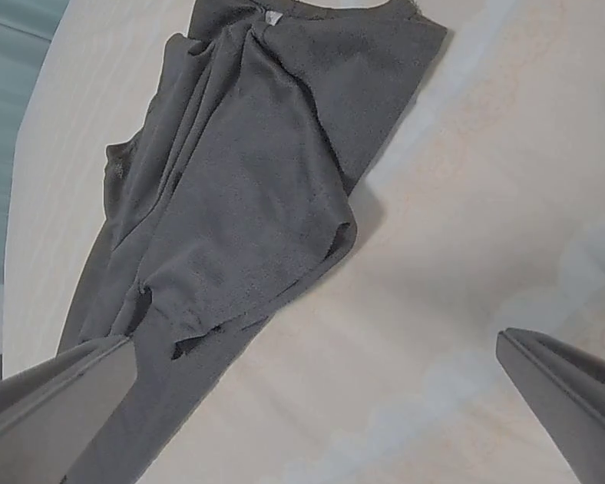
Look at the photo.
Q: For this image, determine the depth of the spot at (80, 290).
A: about 14.3 inches
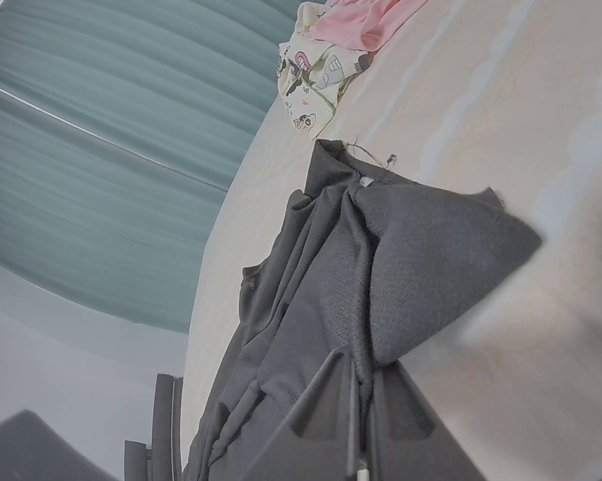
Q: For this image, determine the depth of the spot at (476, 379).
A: about 2.6 inches
